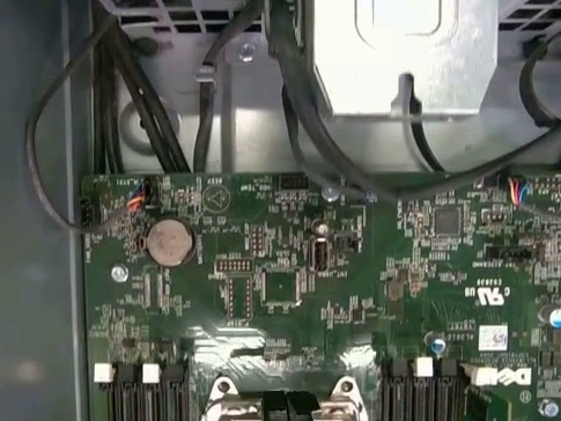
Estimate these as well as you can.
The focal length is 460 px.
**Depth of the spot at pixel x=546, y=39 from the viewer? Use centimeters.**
21.8 centimeters

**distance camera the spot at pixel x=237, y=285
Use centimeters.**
20.4 centimeters

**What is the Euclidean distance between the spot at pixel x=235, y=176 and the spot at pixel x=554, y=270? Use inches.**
5.9 inches

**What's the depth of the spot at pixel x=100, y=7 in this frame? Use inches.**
7.4 inches

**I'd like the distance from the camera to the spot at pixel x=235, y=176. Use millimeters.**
204 millimeters

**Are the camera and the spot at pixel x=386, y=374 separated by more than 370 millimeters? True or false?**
false

